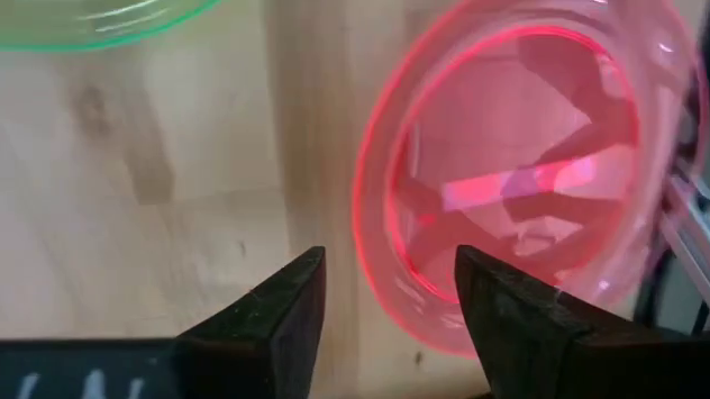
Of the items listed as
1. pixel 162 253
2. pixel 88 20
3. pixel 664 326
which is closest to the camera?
pixel 88 20

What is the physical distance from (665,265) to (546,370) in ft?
0.518

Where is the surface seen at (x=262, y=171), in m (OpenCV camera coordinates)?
(-0.032, -0.010, 0.127)

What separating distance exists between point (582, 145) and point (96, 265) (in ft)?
0.630

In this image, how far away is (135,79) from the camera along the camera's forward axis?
108 mm

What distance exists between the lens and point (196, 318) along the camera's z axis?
0.137 m

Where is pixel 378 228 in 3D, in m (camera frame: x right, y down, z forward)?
(0.009, 0.011, 0.143)

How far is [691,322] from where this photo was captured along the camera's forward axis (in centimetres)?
16.4

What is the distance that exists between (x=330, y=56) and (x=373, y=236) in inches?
2.67

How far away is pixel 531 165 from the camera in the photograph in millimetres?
150

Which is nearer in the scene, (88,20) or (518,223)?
(88,20)

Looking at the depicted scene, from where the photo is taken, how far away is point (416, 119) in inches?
5.23

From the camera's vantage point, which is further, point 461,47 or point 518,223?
point 518,223

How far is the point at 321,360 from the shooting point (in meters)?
0.159

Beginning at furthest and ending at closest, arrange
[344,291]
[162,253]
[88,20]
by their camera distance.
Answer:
1. [344,291]
2. [162,253]
3. [88,20]

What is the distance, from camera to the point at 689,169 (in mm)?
167

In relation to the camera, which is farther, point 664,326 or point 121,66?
point 664,326

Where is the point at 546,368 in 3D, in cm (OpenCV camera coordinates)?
(3.4, 3.0, 6.3)

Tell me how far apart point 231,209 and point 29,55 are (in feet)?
0.226

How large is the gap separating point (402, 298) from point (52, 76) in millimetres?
141

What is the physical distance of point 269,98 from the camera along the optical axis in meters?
0.120

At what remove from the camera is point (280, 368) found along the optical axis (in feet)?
0.217

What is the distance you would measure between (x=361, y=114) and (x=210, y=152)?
5.3 cm
